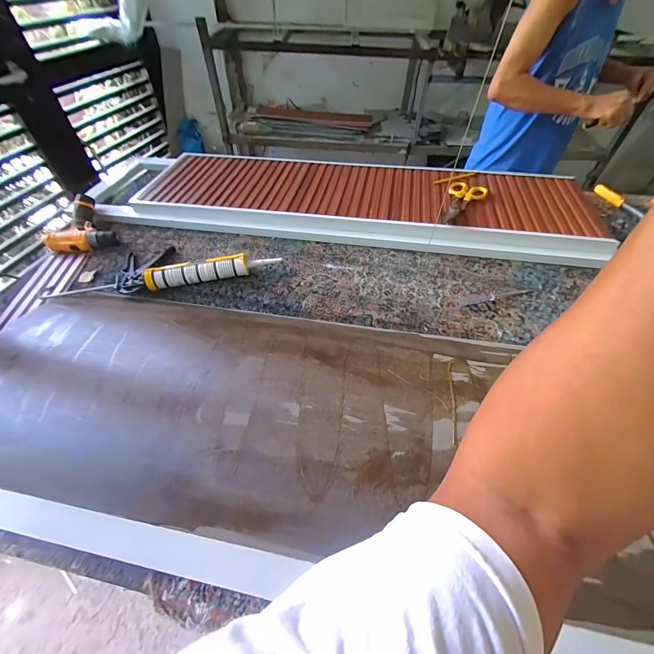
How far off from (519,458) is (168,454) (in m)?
0.482

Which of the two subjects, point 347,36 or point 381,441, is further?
point 347,36

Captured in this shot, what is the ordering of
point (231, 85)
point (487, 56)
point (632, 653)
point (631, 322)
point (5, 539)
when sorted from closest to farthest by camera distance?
point (631, 322)
point (632, 653)
point (5, 539)
point (487, 56)
point (231, 85)

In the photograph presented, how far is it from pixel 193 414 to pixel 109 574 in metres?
0.229

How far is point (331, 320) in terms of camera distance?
2.308 feet

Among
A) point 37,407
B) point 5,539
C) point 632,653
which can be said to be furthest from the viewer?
point 37,407

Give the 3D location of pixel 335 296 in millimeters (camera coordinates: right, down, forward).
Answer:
(20, -73, 748)

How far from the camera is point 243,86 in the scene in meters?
2.279

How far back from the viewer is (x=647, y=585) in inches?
14.50

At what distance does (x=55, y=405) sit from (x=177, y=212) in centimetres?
68.3

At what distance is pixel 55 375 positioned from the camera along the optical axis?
22.07 inches

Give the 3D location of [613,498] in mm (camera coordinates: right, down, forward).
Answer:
(135, 81, 146)

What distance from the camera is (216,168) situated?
1.132 m

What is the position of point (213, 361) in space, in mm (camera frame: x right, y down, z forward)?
(-205, 63, 558)

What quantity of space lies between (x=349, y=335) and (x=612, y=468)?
1.642 ft

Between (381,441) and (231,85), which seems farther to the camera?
(231,85)

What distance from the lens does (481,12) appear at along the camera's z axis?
67.73 inches

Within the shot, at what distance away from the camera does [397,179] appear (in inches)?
40.17

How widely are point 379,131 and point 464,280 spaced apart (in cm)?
171.8

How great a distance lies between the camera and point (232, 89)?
2228 mm

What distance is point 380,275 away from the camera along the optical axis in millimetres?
794

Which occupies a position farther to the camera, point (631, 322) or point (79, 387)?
point (79, 387)

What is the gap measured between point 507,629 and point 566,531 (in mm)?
58
